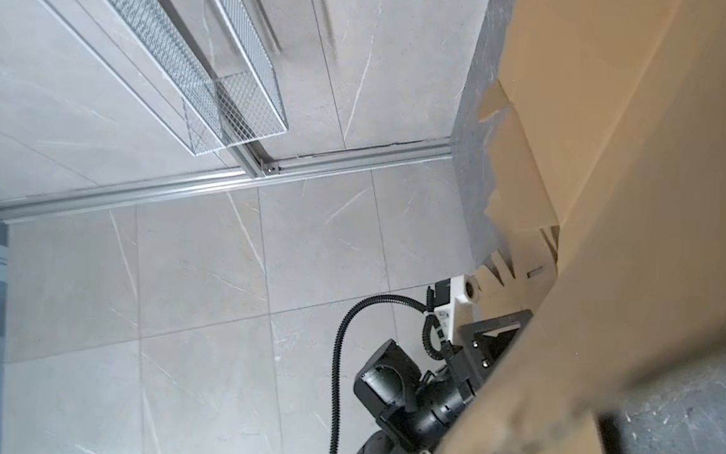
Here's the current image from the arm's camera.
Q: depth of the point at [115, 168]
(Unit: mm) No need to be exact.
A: The camera is 895 mm from the point at [115, 168].
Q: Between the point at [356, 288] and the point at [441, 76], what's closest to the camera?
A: Pretty sure it's the point at [441, 76].
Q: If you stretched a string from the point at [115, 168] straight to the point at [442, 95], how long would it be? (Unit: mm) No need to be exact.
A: About 631 mm apart.
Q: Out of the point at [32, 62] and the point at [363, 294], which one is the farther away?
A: The point at [363, 294] sits farther back.
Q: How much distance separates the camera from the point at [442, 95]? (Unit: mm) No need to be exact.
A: Roughly 785 mm.
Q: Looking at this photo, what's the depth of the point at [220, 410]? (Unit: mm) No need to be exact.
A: Approximately 868 mm.
